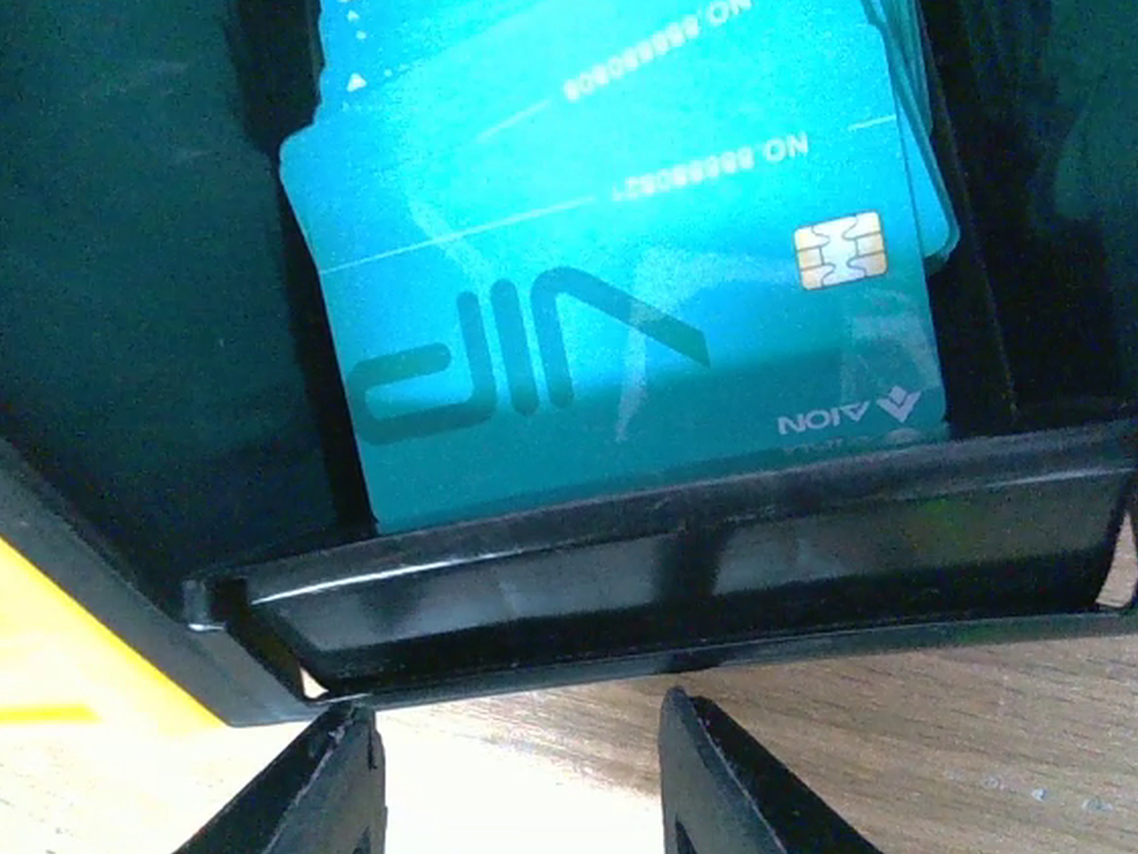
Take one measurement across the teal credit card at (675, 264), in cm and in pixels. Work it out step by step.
True size ≈ 8.5 cm
Edges: (330, 326), (915, 222)
Apparent size = √((915 − 330)² + (326 − 222)²) = 594 px
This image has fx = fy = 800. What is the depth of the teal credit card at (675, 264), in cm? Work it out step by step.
Depth = focal length × true size ÷ apparent size = 800 × 8.5 ÷ 594 = 11.4 cm
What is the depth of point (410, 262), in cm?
12.1
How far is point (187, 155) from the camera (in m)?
0.11
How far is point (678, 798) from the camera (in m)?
0.10
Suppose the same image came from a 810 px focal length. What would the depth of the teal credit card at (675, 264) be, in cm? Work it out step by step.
Depth = focal length × true size ÷ apparent size = 810 × 8.5 ÷ 594 = 11.6 cm
